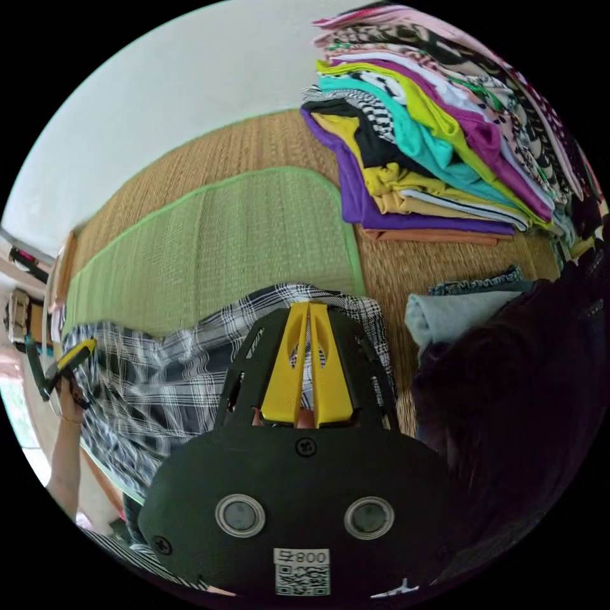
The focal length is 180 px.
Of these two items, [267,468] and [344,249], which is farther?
[344,249]

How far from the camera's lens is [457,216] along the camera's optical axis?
15.7 centimetres

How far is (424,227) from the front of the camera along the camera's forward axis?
6.71 inches

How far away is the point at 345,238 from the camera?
0.718 ft

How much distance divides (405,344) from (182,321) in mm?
300

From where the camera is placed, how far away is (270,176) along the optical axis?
0.812ft

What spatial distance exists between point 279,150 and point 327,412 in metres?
0.40

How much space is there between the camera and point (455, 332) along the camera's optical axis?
0.357ft

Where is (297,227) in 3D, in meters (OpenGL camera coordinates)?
(-0.015, 0.111, -0.226)

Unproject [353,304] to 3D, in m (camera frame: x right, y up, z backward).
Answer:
(0.044, 0.006, -0.170)

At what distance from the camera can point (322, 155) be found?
249 millimetres

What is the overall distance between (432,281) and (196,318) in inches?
12.73

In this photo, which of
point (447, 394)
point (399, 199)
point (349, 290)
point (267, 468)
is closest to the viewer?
point (267, 468)

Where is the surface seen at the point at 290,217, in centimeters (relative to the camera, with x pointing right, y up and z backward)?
(-2.5, 12.9, -23.0)

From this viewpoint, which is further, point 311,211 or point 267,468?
point 311,211

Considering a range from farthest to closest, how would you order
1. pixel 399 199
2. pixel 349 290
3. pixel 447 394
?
pixel 349 290
pixel 399 199
pixel 447 394

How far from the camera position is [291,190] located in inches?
9.38

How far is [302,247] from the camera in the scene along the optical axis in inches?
8.70

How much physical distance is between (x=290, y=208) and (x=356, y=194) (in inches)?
4.02

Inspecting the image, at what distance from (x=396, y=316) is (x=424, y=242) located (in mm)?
118

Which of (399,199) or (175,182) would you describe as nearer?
(399,199)

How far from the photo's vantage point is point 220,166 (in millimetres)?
266

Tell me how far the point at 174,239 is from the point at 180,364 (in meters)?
0.21
